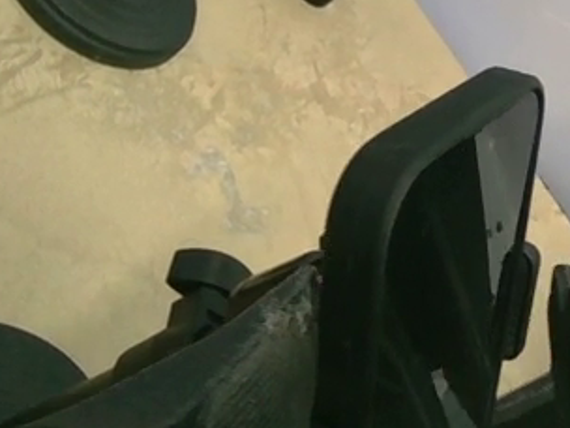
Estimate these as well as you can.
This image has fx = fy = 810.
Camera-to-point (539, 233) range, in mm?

711

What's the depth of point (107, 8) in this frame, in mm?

464

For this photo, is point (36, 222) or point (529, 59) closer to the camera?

point (36, 222)

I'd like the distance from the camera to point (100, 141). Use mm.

449

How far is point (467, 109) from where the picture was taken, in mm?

164

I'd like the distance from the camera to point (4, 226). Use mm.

397

